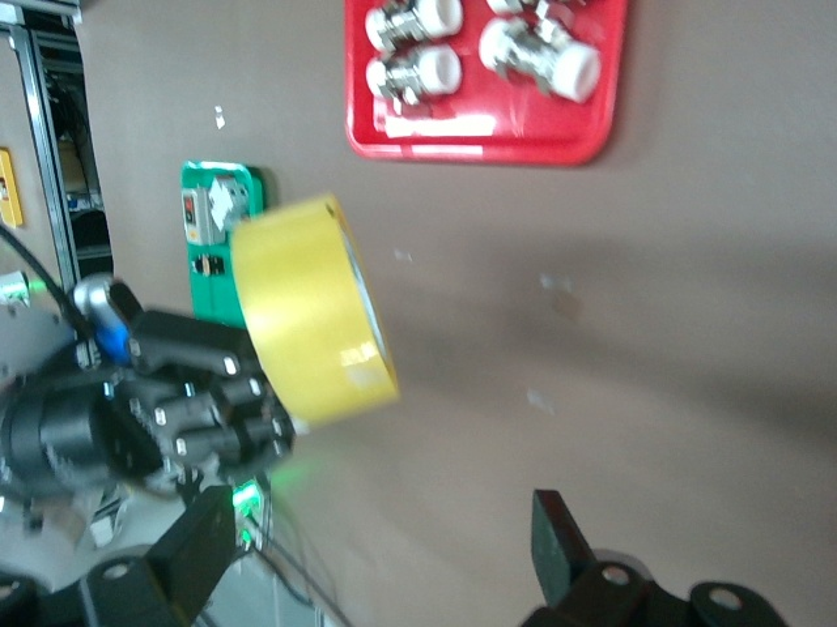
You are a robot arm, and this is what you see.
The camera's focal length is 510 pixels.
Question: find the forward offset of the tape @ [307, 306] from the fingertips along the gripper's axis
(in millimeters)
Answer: Looks like 86 mm.

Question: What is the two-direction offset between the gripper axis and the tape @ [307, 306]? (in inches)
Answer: Move the gripper 1.7 in left and 2.1 in up.

